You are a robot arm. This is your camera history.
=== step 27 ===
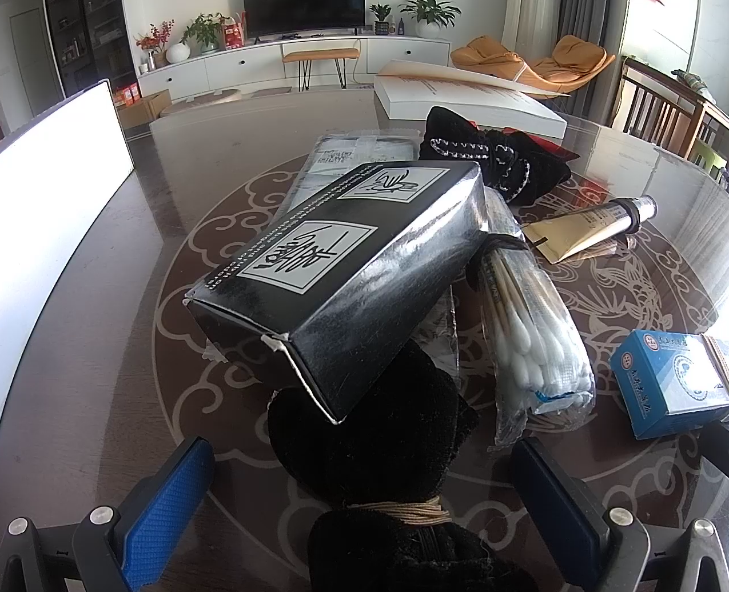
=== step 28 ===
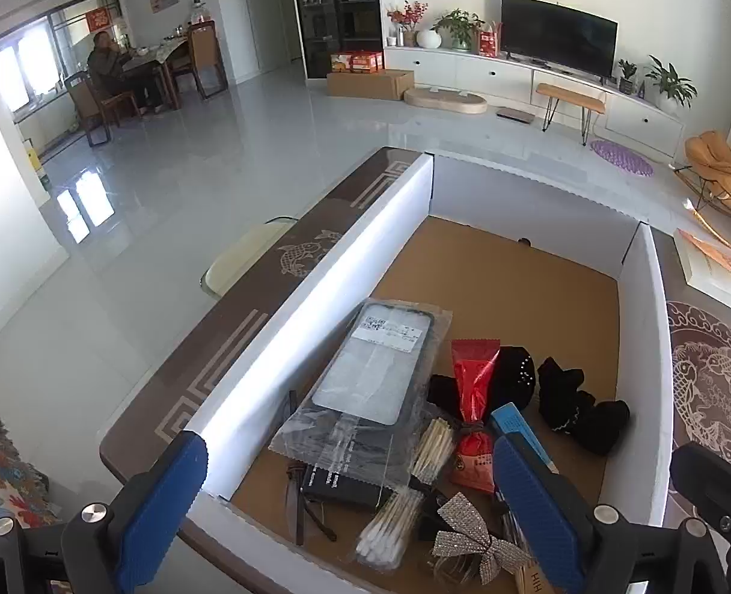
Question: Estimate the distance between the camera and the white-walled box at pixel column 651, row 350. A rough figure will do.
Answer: about 23 centimeters

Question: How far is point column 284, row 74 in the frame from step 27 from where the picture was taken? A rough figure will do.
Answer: about 215 centimeters

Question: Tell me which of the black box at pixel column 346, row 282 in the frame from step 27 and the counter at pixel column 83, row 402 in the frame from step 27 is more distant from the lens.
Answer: the counter

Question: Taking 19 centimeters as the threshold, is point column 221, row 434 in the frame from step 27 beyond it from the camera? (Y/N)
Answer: N

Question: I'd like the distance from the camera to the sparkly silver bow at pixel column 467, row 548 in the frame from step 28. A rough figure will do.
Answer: about 18 centimeters

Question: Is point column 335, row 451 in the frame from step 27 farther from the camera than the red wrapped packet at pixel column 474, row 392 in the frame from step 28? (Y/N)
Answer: N

